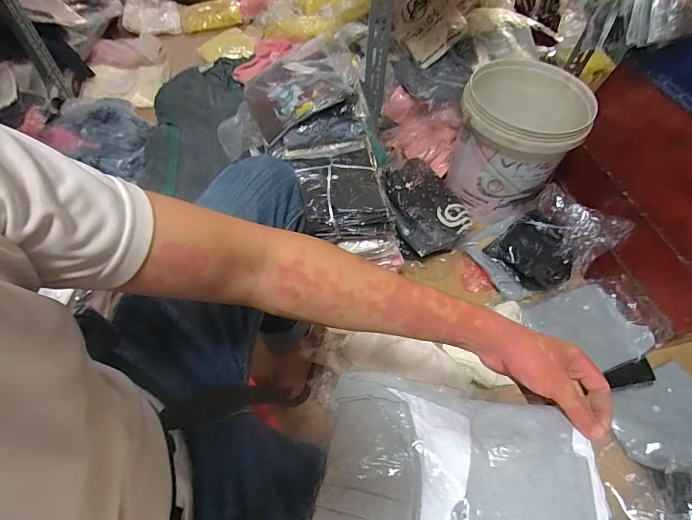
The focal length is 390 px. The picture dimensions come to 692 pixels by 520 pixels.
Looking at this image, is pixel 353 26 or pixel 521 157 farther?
pixel 353 26

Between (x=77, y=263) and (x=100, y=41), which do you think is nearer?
(x=77, y=263)

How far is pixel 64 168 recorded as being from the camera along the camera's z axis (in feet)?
0.831

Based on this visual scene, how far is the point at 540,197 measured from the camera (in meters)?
1.018

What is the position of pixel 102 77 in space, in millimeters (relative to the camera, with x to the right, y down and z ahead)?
(-859, -644, 1362)

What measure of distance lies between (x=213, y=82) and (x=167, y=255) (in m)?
1.120

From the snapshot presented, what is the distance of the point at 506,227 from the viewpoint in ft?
3.537

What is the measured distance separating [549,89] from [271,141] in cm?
70.3

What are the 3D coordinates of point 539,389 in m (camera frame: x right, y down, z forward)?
(0.193, 0.129, 0.385)

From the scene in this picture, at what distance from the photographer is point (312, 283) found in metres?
0.365

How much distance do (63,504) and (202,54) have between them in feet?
5.391

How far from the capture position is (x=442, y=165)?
120.7 cm

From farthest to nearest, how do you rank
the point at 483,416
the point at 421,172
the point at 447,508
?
the point at 421,172
the point at 483,416
the point at 447,508

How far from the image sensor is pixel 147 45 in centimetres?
150.9

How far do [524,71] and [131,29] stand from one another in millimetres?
1485

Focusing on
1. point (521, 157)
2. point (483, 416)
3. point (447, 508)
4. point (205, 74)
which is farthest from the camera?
point (205, 74)

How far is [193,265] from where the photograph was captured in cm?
30.6

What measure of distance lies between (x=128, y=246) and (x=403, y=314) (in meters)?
0.249

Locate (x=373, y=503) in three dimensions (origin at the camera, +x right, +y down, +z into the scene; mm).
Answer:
(24, 217, 344)

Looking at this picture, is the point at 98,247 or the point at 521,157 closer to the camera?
the point at 98,247

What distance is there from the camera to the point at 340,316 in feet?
1.246

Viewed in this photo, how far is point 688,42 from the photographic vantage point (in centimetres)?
73.7

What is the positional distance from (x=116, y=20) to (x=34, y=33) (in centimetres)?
44.1
